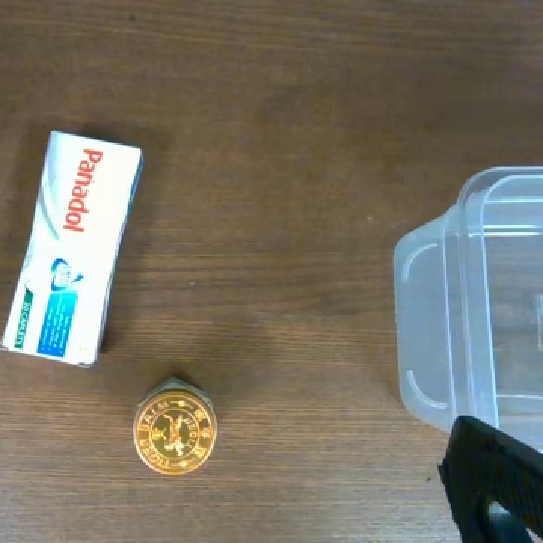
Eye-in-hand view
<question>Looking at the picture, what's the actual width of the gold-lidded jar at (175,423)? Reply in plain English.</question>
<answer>Around 0.04 m, I'd say.</answer>
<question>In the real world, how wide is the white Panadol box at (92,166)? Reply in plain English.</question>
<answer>0.05 m, roughly.</answer>
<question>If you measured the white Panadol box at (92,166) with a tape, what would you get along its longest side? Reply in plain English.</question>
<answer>Best guess, 0.12 m.</answer>
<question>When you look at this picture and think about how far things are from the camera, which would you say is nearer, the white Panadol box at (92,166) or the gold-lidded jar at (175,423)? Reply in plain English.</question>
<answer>I'd say the gold-lidded jar.</answer>
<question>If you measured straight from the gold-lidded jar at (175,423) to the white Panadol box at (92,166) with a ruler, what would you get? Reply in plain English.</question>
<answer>About 0.14 m.</answer>
